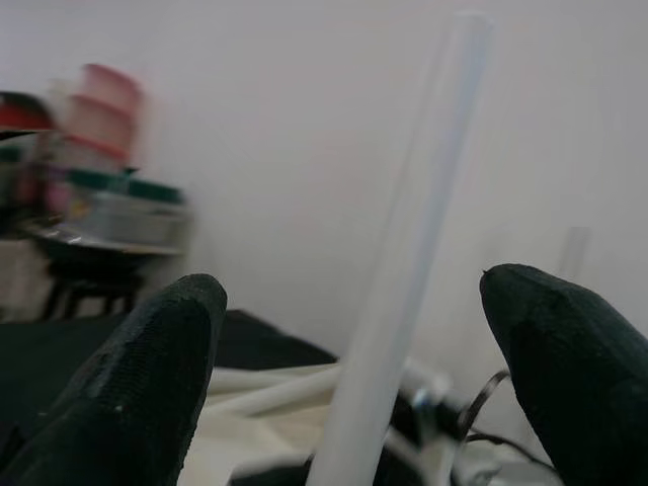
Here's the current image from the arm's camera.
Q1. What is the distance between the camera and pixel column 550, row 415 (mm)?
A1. About 73 mm

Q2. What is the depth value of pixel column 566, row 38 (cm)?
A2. About 82.8 cm

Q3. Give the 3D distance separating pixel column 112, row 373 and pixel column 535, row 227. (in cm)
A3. About 87.8 cm

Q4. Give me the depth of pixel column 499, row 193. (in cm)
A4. About 84.1 cm

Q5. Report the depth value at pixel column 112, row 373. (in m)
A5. About 0.062 m

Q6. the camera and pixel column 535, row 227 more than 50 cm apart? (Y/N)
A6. Y

